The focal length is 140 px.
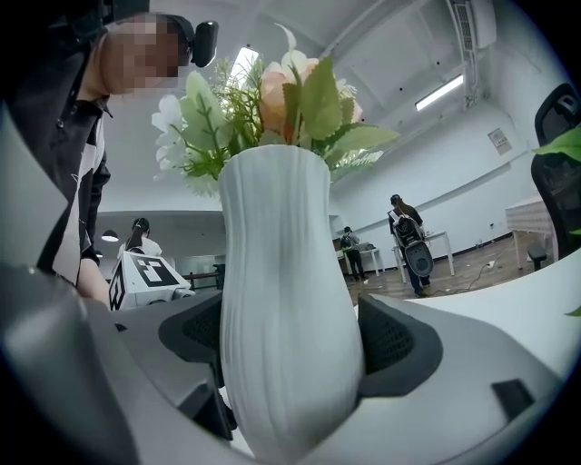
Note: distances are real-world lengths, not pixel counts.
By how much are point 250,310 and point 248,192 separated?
0.060 m

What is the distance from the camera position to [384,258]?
3.877 meters

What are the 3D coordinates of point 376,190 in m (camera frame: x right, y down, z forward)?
(2.722, -1.288, 3.926)

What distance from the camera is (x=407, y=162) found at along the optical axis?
3.034 meters

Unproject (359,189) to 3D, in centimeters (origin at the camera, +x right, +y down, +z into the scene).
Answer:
(236.2, -141.7, 436.9)

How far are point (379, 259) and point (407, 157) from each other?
327.2cm

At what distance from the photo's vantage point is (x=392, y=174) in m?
3.441

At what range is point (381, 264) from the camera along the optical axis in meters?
3.962

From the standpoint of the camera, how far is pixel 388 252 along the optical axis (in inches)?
147.80

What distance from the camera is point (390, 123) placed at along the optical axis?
95.10 inches

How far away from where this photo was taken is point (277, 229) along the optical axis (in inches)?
2.83

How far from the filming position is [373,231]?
13.529 feet

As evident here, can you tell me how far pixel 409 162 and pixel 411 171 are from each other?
0.280m

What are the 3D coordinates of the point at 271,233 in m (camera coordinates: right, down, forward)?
(-0.010, 0.002, 0.071)

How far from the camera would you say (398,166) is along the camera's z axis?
3268mm
